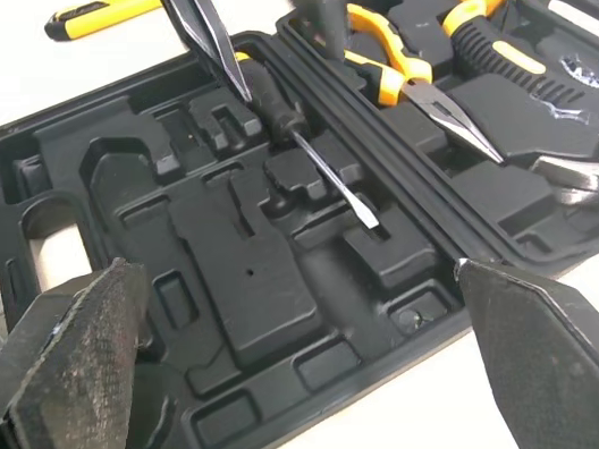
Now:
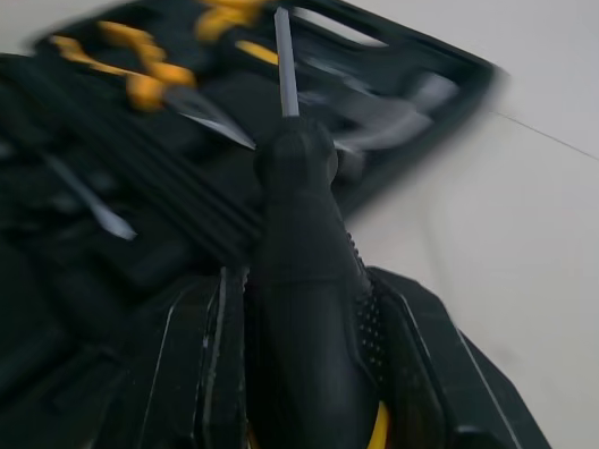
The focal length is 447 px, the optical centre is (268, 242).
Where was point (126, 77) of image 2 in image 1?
[370, 67]
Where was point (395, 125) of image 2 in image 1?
out of view
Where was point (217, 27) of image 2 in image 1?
[464, 20]
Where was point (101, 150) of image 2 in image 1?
[348, 141]
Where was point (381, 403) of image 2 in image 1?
on the gripper
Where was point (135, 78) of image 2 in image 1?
[379, 69]
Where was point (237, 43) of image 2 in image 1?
[486, 40]
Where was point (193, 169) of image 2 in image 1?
[441, 176]
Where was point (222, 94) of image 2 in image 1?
[467, 96]
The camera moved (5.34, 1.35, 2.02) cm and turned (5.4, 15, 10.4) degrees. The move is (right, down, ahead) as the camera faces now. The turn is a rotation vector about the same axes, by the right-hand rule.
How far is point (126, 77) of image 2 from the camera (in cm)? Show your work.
In image 1: (370, 67)
Lens distortion: small
Without the rotation = (370, 67) rotated by (-5.4, -15, -10.4) degrees = (223, 112)
Shift in x = 223 - 126 = 97 px
Pixels from centre = 223 - 268 = -45 px
Depth = (focal length * move right - pixels from centre * move ahead) / shift = (447 * 5.34 - (-45) * 2.02) / 97 = (2386.98 - (-90.9)) / 97 = 2477.88 / 97 = 25.5 cm
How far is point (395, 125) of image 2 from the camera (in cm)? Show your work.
In image 1: out of view, so can't triangulate
Depth by eye ≈ 22.1 cm
